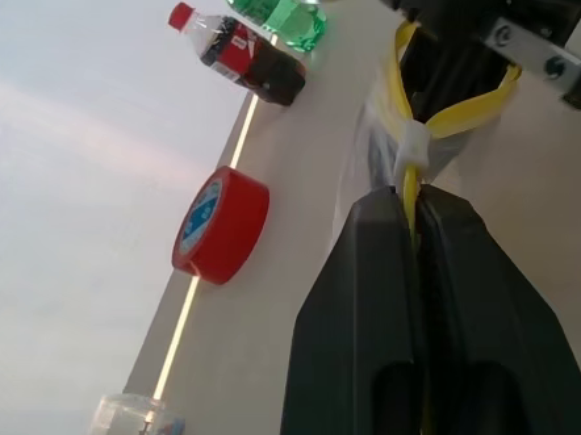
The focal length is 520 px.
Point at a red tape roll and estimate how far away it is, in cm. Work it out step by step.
Pixel: (220, 230)
Opposite edges: (198, 275), (247, 176)
Span in pixels = √((247 − 198)² + (275 − 176)²) = 110 px
Physical span ≈ 10.4 cm
Distance = focal length × physical span ÷ span in pixels = 520 × 10.4 ÷ 110 = 49.2 cm
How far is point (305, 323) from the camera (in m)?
0.067
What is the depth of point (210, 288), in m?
0.528
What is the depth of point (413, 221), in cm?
8.5
